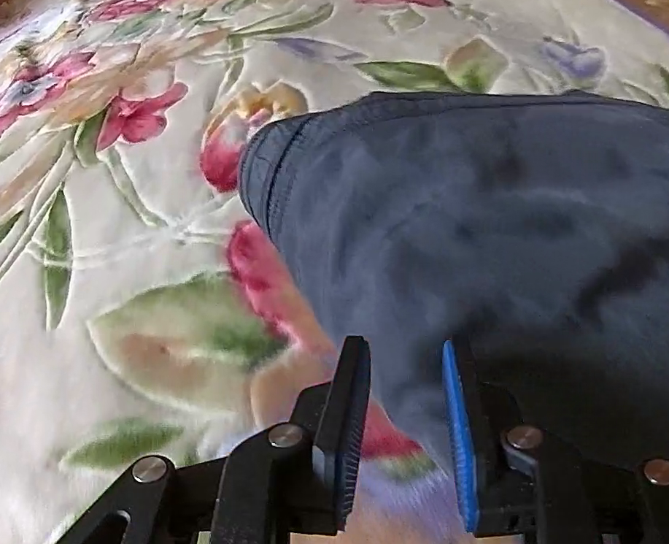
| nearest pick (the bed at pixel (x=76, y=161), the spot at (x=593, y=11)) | The bed at pixel (x=76, y=161) |
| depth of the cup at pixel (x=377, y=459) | Not in frame |
